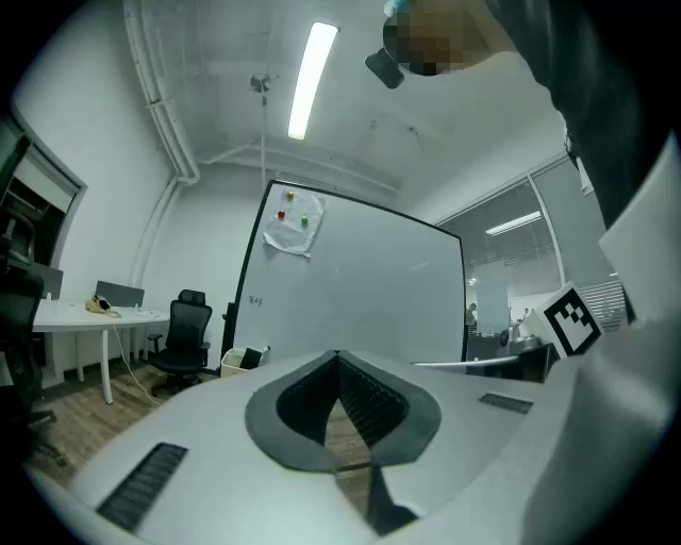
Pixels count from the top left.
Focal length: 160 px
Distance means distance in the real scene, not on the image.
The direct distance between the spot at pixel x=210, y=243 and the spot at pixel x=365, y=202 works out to 2.31 metres.
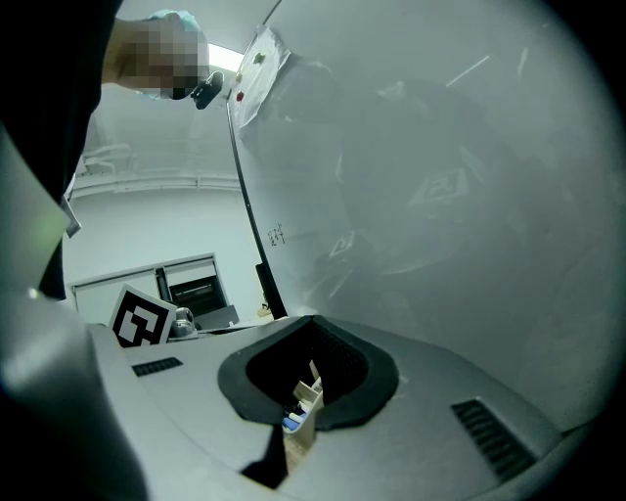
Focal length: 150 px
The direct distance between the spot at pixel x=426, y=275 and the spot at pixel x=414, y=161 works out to 0.07 metres.
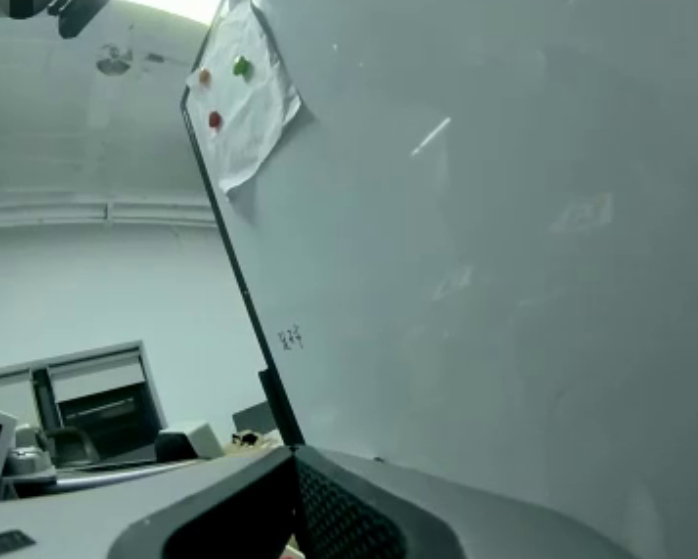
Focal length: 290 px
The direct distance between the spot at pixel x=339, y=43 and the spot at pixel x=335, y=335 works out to 0.29 metres.
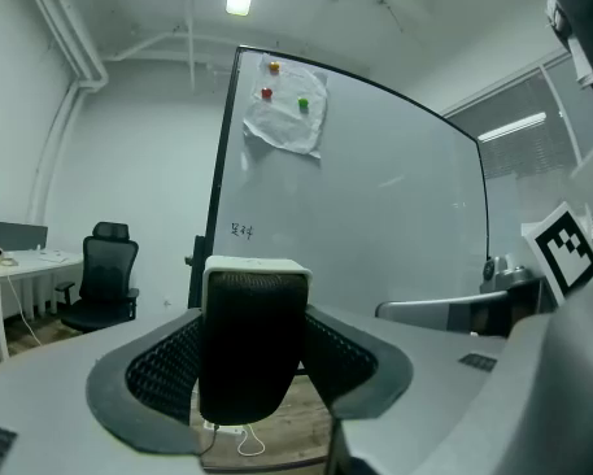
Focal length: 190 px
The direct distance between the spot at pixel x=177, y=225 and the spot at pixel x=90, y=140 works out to 1.50 metres.
